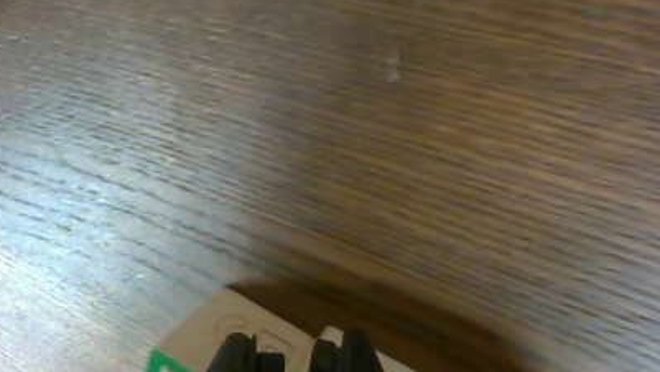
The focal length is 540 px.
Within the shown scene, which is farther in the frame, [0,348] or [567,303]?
[0,348]

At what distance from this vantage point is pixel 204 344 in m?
0.123

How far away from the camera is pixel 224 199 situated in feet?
0.443

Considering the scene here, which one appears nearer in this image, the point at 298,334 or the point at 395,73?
the point at 395,73

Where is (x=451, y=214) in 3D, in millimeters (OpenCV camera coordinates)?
(25, 6, 116)

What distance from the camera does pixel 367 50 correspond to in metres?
0.111

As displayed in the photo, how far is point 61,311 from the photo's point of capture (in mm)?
173

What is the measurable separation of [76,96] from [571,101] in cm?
12.2

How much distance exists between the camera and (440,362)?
12.8cm

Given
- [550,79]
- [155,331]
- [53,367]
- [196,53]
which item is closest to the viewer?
[550,79]

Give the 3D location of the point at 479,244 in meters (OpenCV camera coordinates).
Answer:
(0.030, 0.012, 0.116)

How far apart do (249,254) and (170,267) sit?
0.027 m

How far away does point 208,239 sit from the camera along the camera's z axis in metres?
0.141

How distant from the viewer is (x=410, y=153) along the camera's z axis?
0.377ft

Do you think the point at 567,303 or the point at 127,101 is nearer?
the point at 567,303

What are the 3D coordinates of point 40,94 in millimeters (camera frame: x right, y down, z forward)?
(-85, -27, 147)

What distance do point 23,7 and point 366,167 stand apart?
10.7 centimetres

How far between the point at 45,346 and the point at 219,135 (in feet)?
0.380

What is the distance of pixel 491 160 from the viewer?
11.0 centimetres

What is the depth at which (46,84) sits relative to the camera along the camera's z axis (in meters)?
0.144

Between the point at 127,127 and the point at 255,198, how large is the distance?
4.2 cm

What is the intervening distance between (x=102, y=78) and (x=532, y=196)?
0.355ft

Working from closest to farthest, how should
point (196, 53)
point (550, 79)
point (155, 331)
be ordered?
point (550, 79)
point (196, 53)
point (155, 331)
